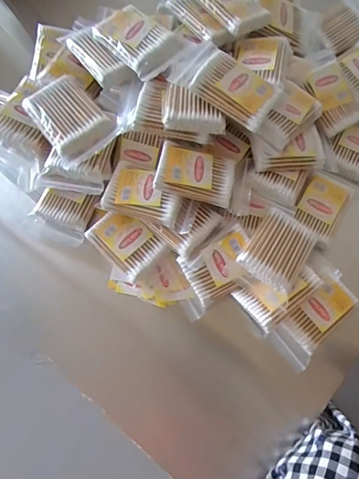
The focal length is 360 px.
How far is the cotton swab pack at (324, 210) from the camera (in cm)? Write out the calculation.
Edge pixels: (349, 185), (319, 247)
Actual size ≈ 7.2 cm
Size in the image = √((349 - 319)² + (247 - 185)²) = 69 px
Distance = focal length · actual size / size in the image = 360 · 7.2 / 69 = 37.6 cm
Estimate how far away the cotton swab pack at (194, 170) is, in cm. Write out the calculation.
Edge pixels: (158, 163), (233, 186)
Actual size ≈ 7.4 cm
Size in the image = √((233 - 158)² + (186 - 163)²) = 78 px
Distance = focal length · actual size / size in the image = 360 · 7.4 / 78 = 34.2 cm
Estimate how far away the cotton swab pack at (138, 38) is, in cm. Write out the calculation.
Edge pixels: (110, 15), (167, 66)
Actual size ≈ 7.5 cm
Size in the image = √((167 - 110)² + (66 - 15)²) = 76 px
Distance = focal length · actual size / size in the image = 360 · 7.5 / 76 = 35.5 cm
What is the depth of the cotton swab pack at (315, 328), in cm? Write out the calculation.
Edge pixels: (282, 355), (348, 289)
Actual size ≈ 8.8 cm
Size in the image = √((348 - 282)² + (355 - 289)²) = 93 px
Distance = focal length · actual size / size in the image = 360 · 8.8 / 93 = 34.1 cm
